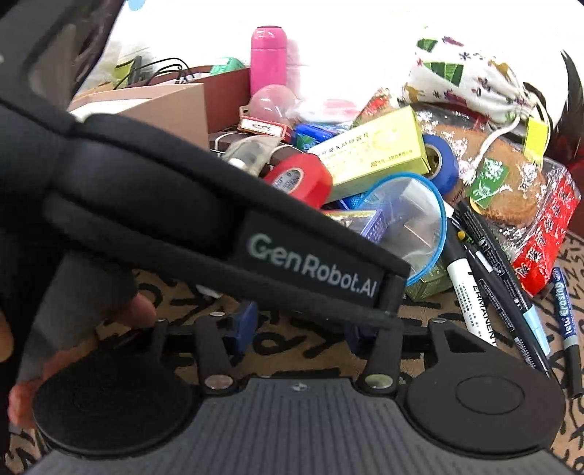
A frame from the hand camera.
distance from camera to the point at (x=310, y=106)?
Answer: 327 millimeters
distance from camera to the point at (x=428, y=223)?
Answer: 173 millimeters
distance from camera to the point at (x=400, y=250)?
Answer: 184 millimeters
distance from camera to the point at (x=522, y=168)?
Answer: 165 millimeters
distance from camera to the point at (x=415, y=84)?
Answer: 237 millimeters
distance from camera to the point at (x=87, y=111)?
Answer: 308 millimeters
